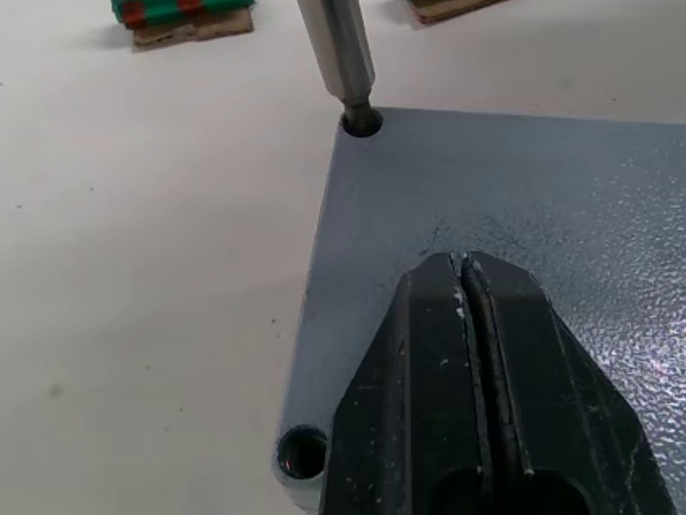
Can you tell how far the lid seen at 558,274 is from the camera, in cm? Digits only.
10.1

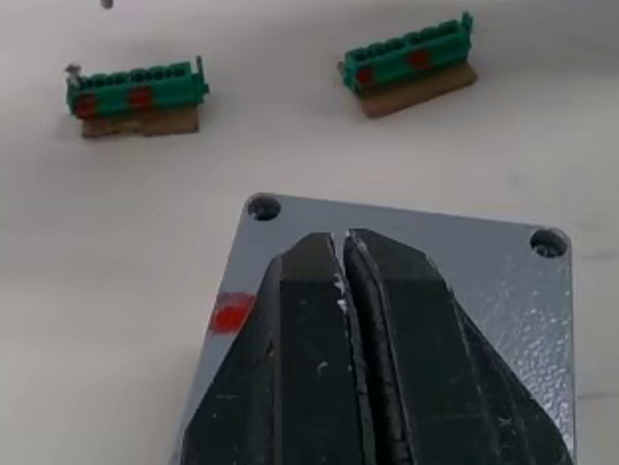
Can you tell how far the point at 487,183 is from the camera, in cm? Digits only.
25.8

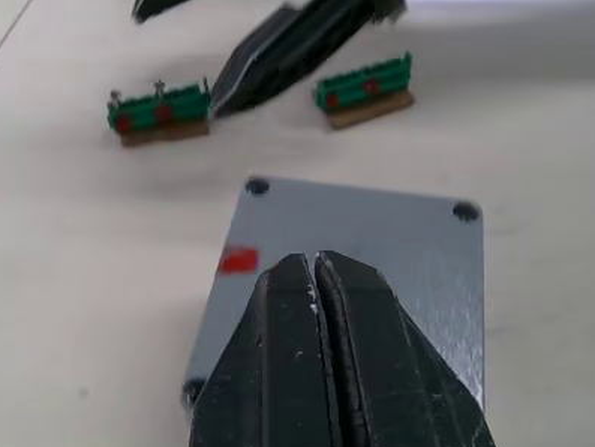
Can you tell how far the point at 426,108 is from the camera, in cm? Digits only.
29.2

